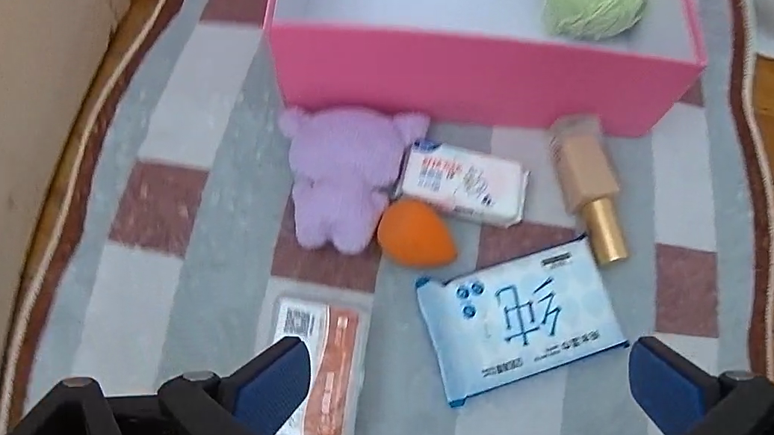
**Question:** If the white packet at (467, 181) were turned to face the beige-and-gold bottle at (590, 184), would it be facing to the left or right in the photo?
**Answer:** right

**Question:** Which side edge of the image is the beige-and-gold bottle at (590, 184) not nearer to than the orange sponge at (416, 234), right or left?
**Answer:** left

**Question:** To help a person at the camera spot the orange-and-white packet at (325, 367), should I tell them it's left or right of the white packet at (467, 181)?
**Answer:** left

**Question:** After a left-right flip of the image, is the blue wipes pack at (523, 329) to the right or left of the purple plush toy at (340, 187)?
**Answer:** left

